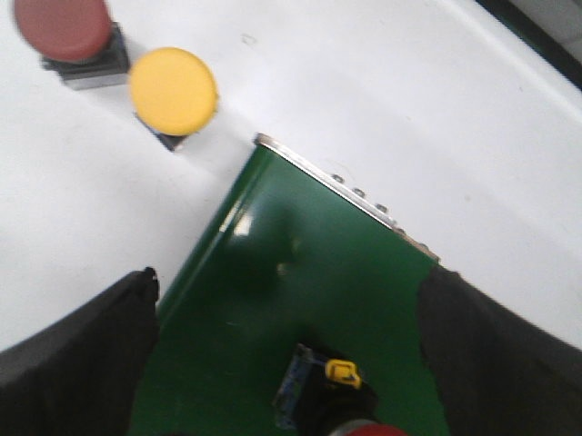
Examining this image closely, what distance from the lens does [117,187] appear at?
0.265 meters

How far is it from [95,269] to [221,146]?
10.4cm

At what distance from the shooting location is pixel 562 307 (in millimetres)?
337

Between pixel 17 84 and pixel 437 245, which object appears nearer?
pixel 17 84

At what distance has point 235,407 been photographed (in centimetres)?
21.3

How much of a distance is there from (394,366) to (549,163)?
205mm

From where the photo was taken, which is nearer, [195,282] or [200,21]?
[195,282]

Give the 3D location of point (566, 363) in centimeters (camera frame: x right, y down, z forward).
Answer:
(4.2, 2.6, 6.9)

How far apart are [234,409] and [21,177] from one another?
0.172 meters

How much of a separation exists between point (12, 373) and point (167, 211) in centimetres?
20.9

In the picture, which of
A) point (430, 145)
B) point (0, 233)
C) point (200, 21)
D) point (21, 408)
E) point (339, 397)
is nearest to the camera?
point (21, 408)

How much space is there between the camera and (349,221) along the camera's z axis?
0.735ft

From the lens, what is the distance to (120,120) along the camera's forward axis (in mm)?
265

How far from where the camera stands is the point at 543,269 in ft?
1.091

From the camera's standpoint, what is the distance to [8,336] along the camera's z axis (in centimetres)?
25.3

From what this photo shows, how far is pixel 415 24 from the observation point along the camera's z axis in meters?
0.306

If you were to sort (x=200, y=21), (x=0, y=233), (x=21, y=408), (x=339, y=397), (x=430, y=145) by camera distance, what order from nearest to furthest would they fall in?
(x=21, y=408)
(x=339, y=397)
(x=0, y=233)
(x=200, y=21)
(x=430, y=145)

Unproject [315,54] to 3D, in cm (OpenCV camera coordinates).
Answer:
(1.5, -9.4, 29.1)

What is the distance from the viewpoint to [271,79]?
284mm

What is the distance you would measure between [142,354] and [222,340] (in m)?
0.106

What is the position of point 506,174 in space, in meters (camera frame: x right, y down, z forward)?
(0.155, -0.017, 0.325)

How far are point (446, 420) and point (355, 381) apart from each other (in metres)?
0.126

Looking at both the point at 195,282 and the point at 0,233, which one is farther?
the point at 0,233
